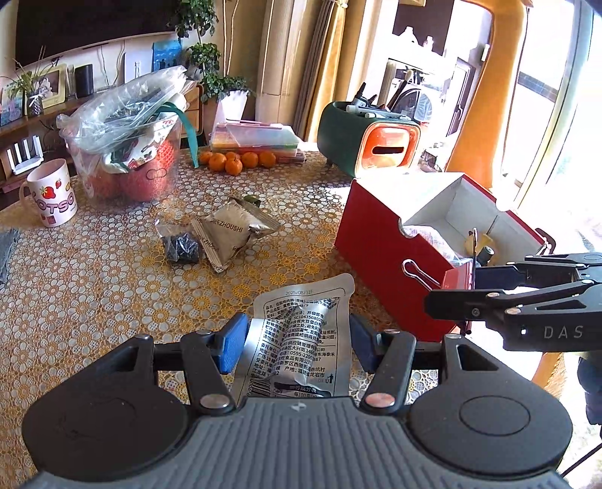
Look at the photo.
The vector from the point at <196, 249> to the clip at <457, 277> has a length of 29.7 cm.
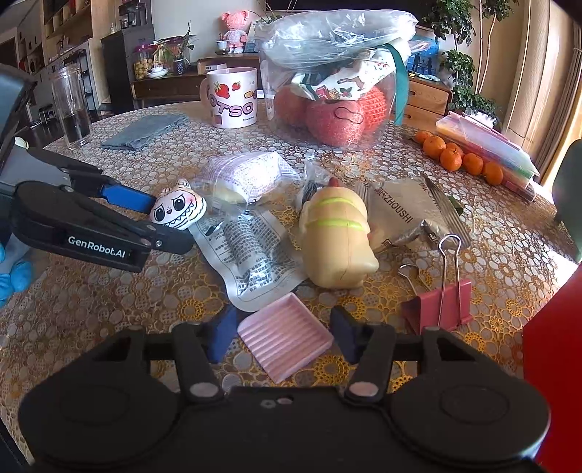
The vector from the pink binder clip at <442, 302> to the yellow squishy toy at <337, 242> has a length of 8.1 cm.
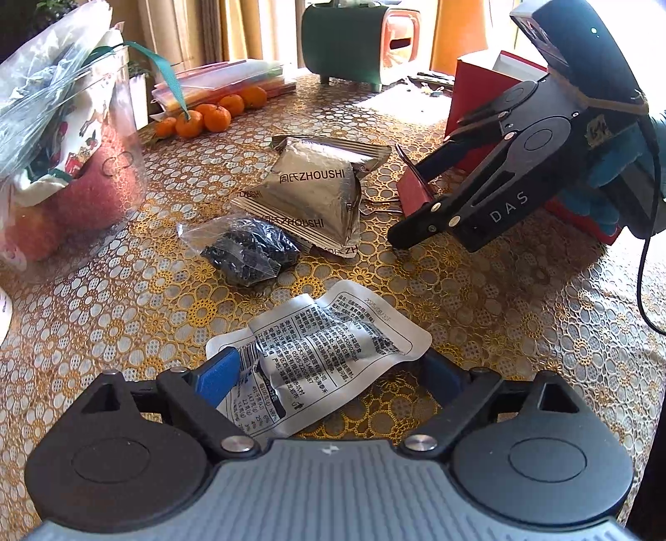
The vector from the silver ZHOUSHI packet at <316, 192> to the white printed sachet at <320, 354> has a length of 11.5 cm.
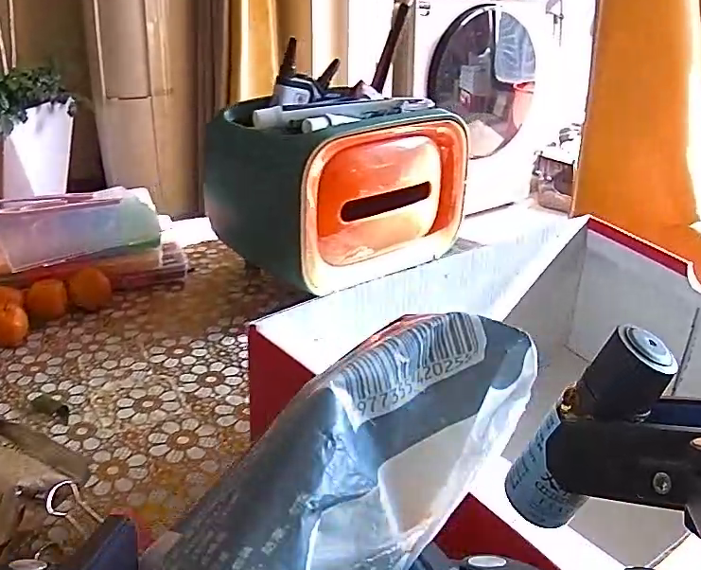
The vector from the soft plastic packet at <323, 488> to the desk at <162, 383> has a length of 40.4 cm.
